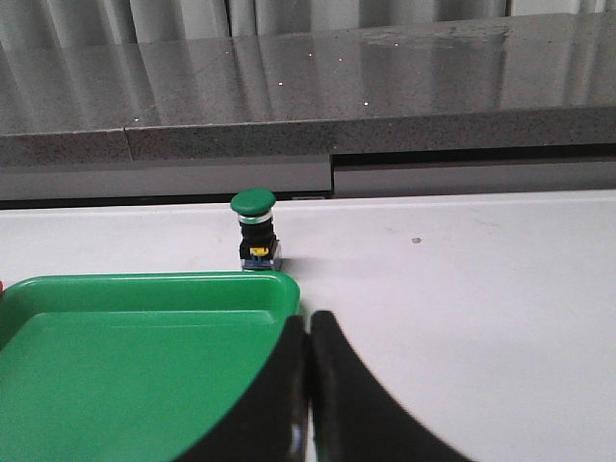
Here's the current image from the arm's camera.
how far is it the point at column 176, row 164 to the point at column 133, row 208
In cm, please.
I'd say 8.4cm.
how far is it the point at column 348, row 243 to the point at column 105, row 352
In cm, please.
I'd say 23.6cm.
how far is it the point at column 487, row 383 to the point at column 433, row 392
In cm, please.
I'd say 3.6cm.
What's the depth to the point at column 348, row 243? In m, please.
Looks like 0.471m.
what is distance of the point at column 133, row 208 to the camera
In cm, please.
That's 58.1cm.
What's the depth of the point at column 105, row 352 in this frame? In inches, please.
About 14.5in.
